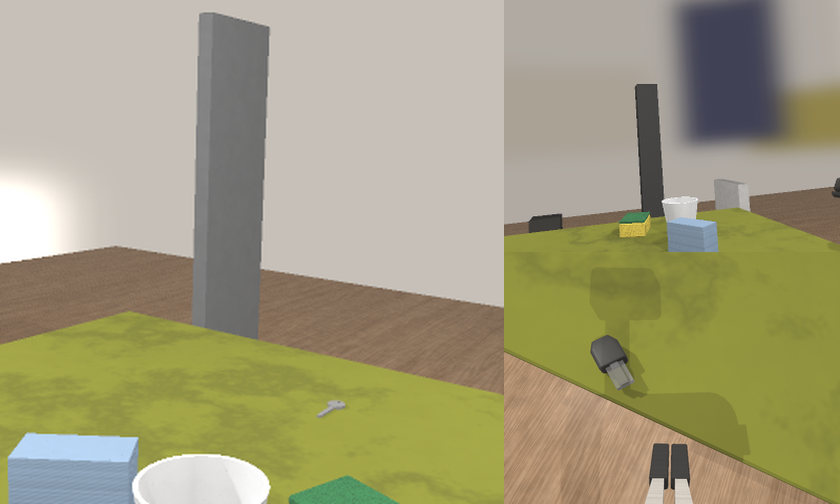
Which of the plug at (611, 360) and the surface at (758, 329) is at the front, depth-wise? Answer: Between the plug at (611, 360) and the surface at (758, 329), the one more in the foreground is the plug at (611, 360).
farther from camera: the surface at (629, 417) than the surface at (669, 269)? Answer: Yes.
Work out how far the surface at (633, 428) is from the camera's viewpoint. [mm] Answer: From the viewpoint of this photo, the surface at (633, 428) is 863 mm away.
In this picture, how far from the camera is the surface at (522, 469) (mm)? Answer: The distance from the camera to the surface at (522, 469) is 775 mm.
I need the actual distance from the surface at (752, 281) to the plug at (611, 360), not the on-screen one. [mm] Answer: The actual distance between the surface at (752, 281) and the plug at (611, 360) is close to 133 mm.
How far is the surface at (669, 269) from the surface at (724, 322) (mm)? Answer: The surface at (669, 269) and the surface at (724, 322) are 63 mm apart.
